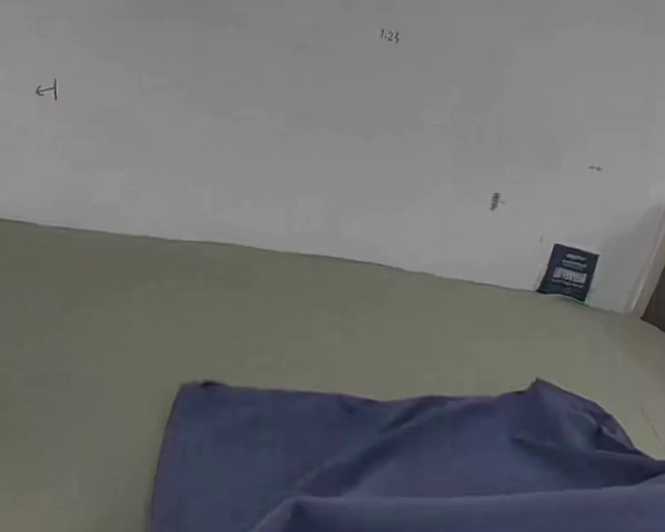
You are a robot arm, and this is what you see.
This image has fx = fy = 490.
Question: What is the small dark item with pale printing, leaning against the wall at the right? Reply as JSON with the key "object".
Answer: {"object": "small dark packet or card with pale printing"}

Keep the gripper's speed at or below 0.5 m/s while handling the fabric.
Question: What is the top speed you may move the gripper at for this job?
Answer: 0.5 m/s

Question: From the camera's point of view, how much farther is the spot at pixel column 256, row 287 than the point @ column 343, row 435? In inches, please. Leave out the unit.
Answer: 12.2

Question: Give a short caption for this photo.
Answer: Blue cloth on a greenish-beige surface

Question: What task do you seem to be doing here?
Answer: I seem to be handling a piece of fabric, perhaps to fold it or spread it flat.

